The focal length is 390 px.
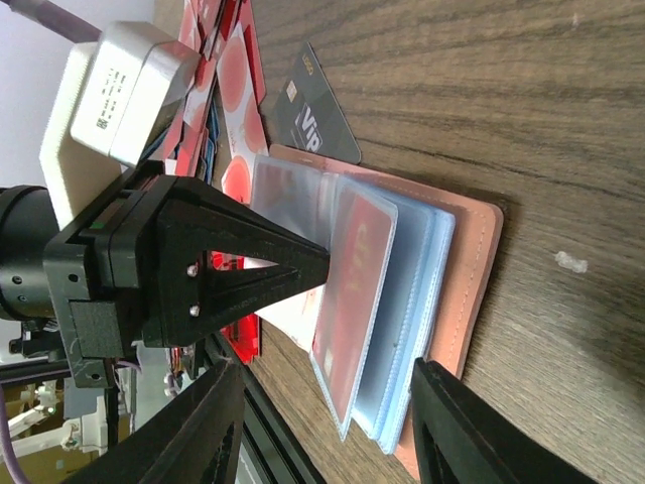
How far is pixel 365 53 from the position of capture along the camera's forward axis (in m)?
0.172

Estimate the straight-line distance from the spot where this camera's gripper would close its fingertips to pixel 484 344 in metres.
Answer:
0.060

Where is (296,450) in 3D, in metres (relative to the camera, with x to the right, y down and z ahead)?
(-0.014, 0.125, 0.234)

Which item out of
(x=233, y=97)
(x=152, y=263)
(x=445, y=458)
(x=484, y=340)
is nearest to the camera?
(x=445, y=458)

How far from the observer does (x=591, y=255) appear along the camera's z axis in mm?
99

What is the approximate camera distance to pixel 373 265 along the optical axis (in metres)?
0.139

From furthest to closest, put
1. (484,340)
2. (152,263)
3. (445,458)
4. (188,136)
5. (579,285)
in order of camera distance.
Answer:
(188,136) > (152,263) > (484,340) > (579,285) > (445,458)

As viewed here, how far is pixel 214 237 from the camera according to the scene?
0.159 meters

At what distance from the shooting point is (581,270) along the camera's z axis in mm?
102

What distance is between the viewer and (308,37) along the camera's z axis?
211mm

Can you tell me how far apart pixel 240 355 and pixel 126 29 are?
24.1 cm

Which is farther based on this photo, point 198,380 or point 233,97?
point 233,97

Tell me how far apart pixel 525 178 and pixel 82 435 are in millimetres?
1485

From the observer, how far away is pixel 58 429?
47.54 inches

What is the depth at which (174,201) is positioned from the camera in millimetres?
161

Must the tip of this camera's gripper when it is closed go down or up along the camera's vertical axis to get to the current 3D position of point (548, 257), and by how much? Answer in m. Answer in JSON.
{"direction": "up", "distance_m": 0.030}

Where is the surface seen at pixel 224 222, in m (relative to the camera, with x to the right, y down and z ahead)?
(-0.040, -0.008, 0.165)

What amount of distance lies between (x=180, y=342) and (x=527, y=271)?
0.142 m

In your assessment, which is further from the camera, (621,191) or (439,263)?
(439,263)

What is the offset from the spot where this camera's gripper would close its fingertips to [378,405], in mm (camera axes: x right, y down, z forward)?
(21, 29, 58)

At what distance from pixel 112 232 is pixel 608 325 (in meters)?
0.150

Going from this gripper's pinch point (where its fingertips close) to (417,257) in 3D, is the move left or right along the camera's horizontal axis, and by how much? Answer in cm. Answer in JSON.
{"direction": "right", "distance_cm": 3.1}

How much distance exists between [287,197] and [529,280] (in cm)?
13.4

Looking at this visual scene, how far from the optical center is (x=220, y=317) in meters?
0.179

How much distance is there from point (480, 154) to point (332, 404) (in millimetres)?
115

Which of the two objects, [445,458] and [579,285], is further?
[579,285]

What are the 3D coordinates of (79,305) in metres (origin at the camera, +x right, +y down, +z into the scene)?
(-0.081, 0.021, 0.131)
